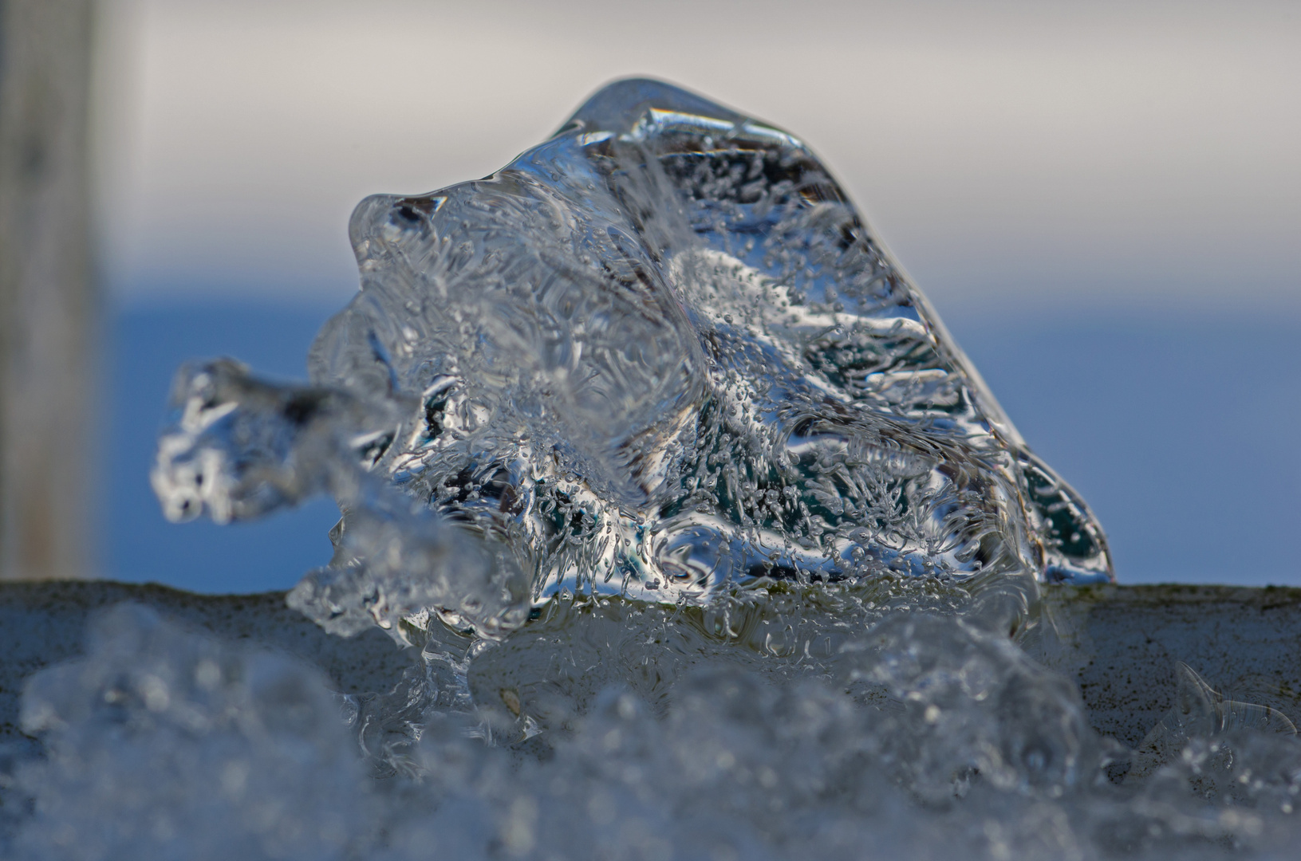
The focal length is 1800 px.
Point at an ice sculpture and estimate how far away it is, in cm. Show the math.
Location: (628, 391)
Opposite edges: (179, 385), (993, 399)
Apparent span = √((993 − 179)² + (399 − 385)²) = 814 px
Physical span ≈ 11.5 cm
Distance from the camera = focal length × physical span ÷ apparent span = 1800 × 11.5 ÷ 814 = 25.4 cm
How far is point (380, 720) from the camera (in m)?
0.253
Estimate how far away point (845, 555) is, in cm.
25.4
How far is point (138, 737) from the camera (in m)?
0.199
